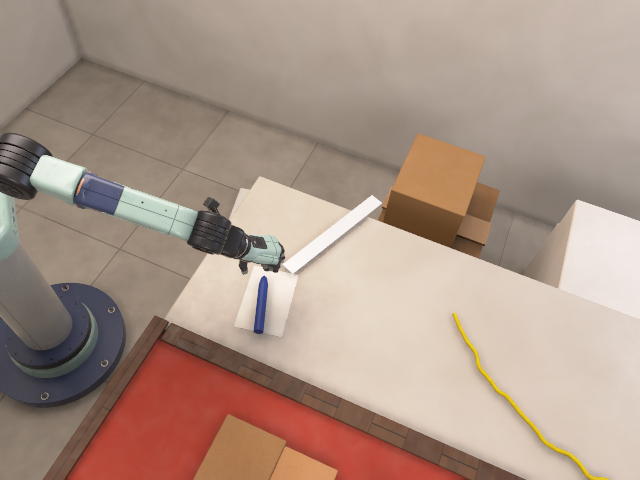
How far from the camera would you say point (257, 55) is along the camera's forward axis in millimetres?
2470

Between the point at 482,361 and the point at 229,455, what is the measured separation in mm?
627

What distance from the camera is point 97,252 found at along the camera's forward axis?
7.534 feet

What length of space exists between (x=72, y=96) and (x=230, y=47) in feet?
3.035

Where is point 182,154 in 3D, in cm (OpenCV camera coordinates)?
(-65.9, -41.0, 263.7)

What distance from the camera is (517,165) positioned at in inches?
92.58

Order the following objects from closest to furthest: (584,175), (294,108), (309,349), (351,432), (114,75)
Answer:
(351,432) < (309,349) < (584,175) < (294,108) < (114,75)

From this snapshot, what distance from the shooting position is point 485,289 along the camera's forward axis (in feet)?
4.720

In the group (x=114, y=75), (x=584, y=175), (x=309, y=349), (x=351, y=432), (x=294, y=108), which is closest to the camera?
(x=351, y=432)

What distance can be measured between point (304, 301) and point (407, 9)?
4.051 ft

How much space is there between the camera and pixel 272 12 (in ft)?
7.423

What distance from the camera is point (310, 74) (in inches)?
95.69

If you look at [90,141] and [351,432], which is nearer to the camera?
[351,432]

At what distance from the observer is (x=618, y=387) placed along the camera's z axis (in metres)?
1.308

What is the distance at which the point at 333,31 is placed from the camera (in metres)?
2.213

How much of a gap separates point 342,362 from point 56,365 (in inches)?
44.90

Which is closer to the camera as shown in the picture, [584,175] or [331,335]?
[331,335]

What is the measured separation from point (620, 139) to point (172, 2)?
194.1cm

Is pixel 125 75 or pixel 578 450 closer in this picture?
pixel 578 450

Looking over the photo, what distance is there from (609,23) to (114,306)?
1.997 metres

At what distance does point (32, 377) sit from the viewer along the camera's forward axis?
193.6 centimetres

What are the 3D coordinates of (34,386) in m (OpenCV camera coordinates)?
(-0.996, 0.511, 1.918)

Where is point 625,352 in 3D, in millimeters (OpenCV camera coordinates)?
(756, 279, 1361)
